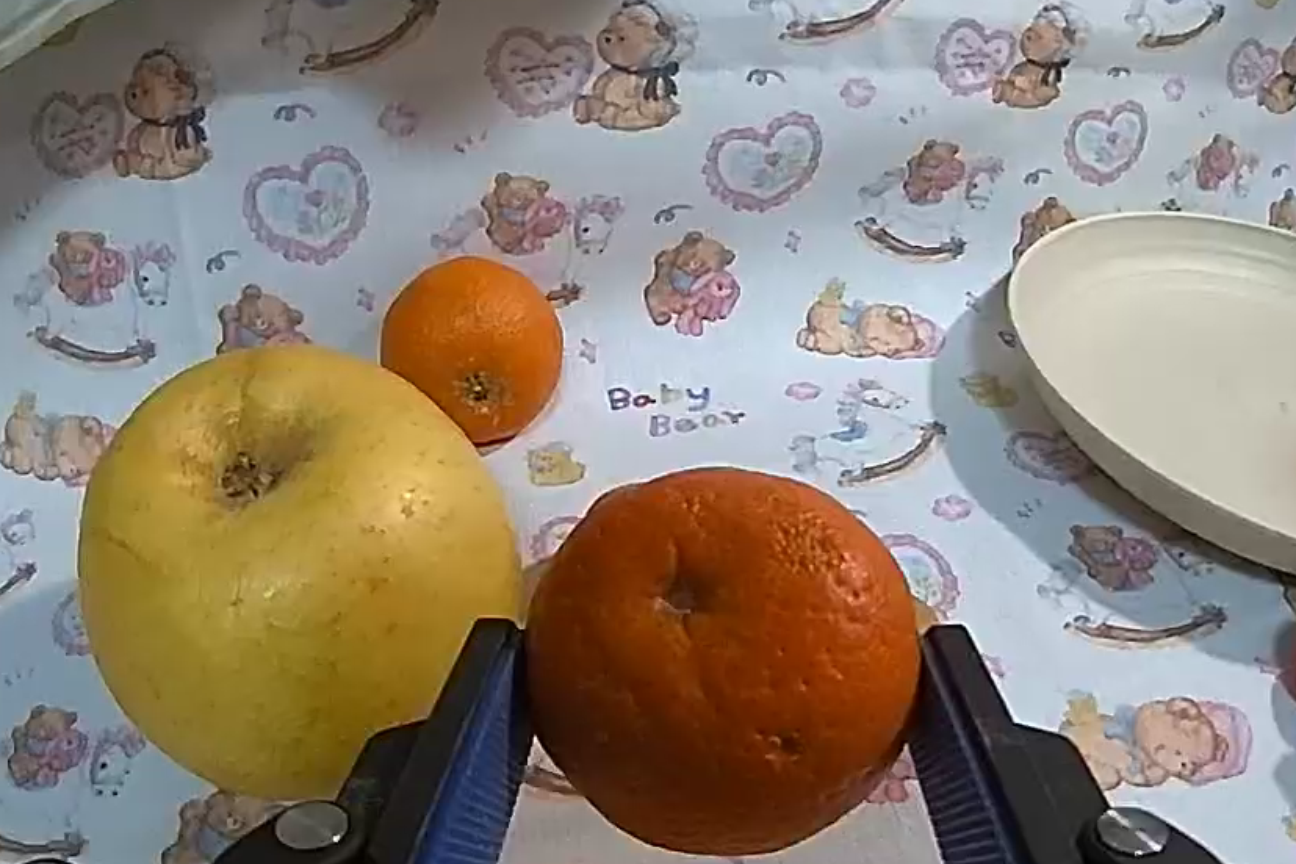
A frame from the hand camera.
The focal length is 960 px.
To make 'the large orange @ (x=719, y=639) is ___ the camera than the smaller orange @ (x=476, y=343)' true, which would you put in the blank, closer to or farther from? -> Closer to
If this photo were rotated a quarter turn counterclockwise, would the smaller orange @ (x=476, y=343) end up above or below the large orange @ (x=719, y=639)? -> Below
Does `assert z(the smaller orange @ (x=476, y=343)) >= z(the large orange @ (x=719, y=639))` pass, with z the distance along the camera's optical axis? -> Yes
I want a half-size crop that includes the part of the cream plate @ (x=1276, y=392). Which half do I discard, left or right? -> Left
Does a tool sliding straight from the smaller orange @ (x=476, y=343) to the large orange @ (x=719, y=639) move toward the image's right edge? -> Yes
